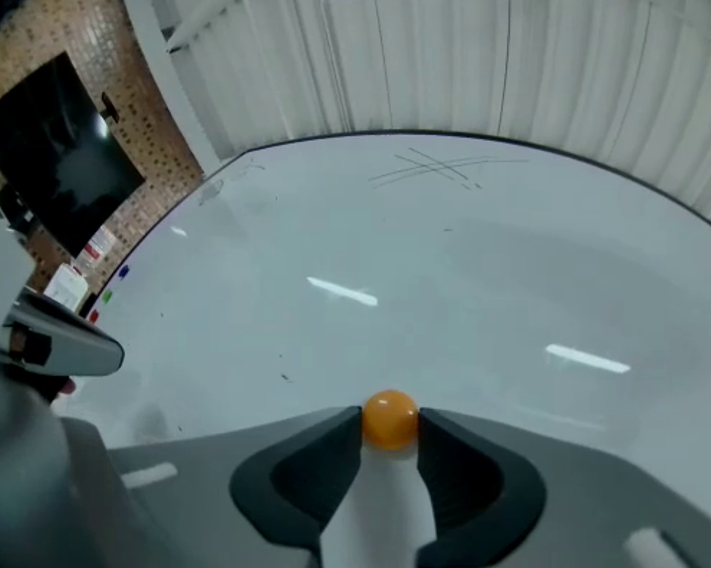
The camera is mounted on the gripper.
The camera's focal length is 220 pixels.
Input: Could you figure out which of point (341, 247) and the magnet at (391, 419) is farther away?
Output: point (341, 247)
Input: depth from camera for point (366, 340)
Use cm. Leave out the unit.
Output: 13.2
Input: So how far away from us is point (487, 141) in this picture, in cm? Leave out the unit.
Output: 30.1
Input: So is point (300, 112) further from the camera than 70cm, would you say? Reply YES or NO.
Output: YES.
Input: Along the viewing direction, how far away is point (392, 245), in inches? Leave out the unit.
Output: 7.1
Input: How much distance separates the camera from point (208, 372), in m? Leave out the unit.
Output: 0.147
